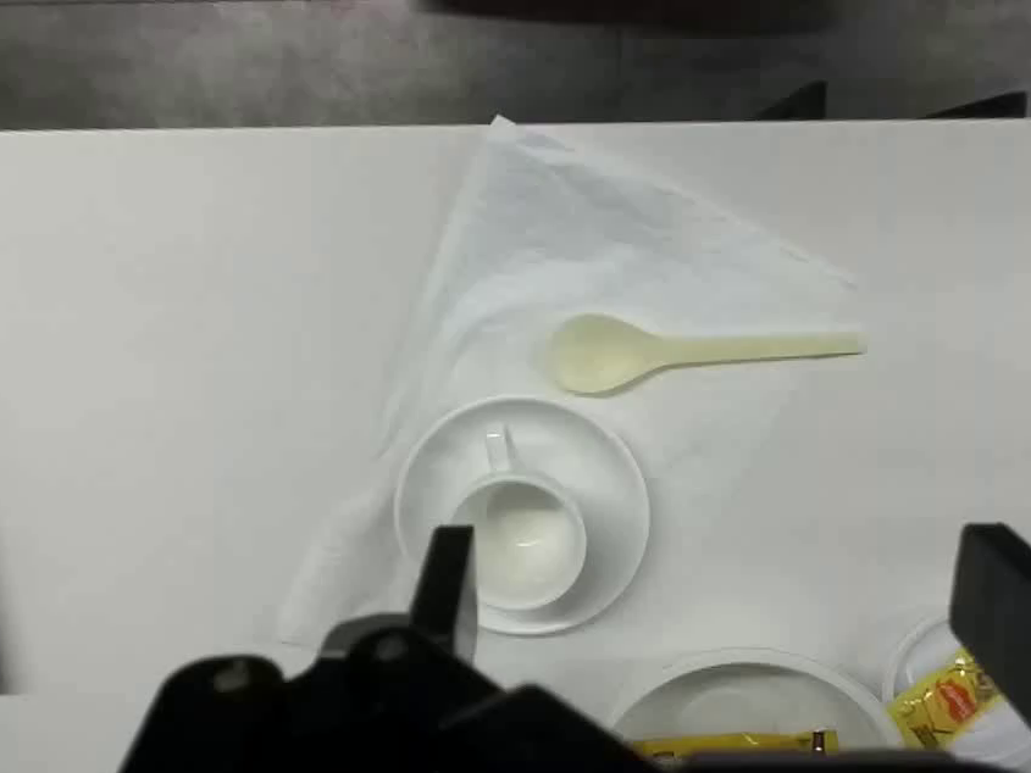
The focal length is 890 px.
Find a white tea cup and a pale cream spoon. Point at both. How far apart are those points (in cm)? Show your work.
White tea cup: at (521, 513), depth ≈ 43.9 cm
Pale cream spoon: at (608, 351), depth ≈ 42.0 cm
Gap in the image plane ≈ 8.8 cm
Depth gap = 43.9 - 42.0 = 1.9 cm
Distance = sqrt(gap in the image plane^2 + depth gap^2) = sqrt(8.8^2 + 1.9^2) = 9.0 cm
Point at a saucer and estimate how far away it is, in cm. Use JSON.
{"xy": [570, 446], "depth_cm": 43.2}
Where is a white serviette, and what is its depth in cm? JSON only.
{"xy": [575, 235], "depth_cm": 40.5}
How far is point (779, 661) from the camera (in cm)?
44.0
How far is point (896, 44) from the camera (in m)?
1.061
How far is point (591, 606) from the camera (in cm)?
45.2
